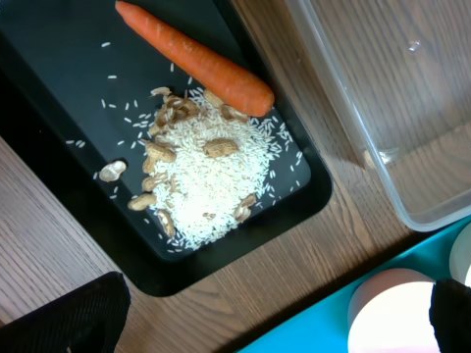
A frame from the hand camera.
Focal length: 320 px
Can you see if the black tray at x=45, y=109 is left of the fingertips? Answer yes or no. Yes
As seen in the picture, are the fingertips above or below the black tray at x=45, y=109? Below
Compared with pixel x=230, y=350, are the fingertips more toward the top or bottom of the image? Top
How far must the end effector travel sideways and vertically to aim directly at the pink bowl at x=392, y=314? Right 10.3 cm / down 16.8 cm
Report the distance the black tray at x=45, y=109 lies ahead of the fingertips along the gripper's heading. 18.2 cm
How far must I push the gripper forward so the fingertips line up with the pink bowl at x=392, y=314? 13.5 cm
